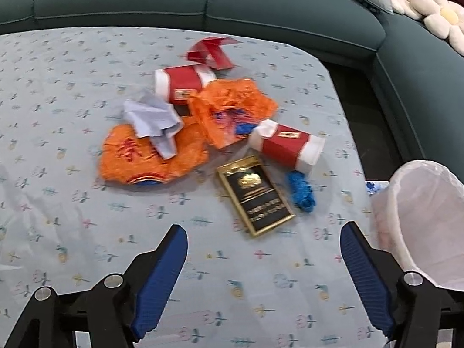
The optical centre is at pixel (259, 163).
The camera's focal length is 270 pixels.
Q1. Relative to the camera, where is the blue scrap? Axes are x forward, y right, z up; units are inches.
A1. (12.0, 1.8, -1.7)

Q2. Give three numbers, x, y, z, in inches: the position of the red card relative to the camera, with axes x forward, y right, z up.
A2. (14.4, -3.0, 5.8)

